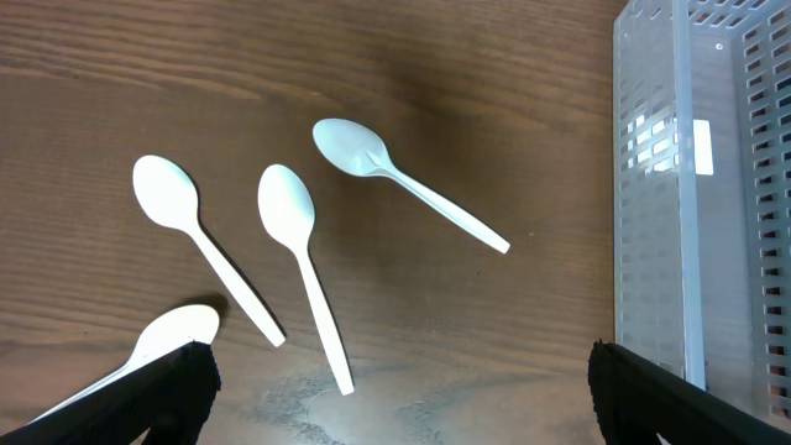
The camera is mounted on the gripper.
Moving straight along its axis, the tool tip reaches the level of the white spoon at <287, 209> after 190mm.
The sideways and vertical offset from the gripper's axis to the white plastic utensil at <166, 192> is 165mm to the left and 33mm down.
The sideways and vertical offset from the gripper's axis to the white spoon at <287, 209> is 79mm to the left and 45mm down.
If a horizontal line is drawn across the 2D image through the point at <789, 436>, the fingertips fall above it.
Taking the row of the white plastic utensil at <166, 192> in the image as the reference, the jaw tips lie below it.
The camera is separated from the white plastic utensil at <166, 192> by 284mm.
